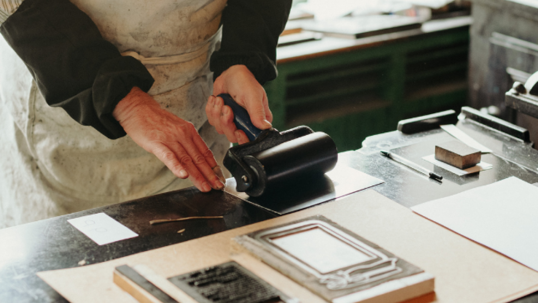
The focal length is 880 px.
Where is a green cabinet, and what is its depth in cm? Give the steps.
Location: (371, 85)
Edges: (271, 108), (466, 63)
Apparent size = sqrt((466 - 271)^2 + (108 - 63)^2) = 200 px
Actual size: about 67.5 cm
Depth = focal length * actual size / apparent size = 880 * 67.5 / 200 = 297.0 cm
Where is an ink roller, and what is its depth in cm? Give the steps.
Location: (275, 155)
Edges: (227, 152), (336, 159)
Apparent size = sqrt((336 - 227)^2 + (159 - 152)^2) = 109 px
Actual size: about 18.2 cm
Depth = focal length * actual size / apparent size = 880 * 18.2 / 109 = 146.9 cm
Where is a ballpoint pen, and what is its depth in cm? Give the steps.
Location: (411, 164)
Edges: (380, 150), (441, 179)
Apparent size = sqrt((441 - 380)^2 + (179 - 150)^2) = 68 px
Actual size: about 11.9 cm
Depth = focal length * actual size / apparent size = 880 * 11.9 / 68 = 154.0 cm
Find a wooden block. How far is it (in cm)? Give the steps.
Location: (457, 154)
Edges: (435, 149), (480, 159)
Apparent size = sqrt((480 - 435)^2 + (159 - 149)^2) = 46 px
Actual size: about 8.0 cm
Depth = focal length * actual size / apparent size = 880 * 8.0 / 46 = 153.0 cm
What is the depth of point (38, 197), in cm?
179.4
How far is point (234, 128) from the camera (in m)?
1.591
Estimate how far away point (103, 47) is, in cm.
154.9
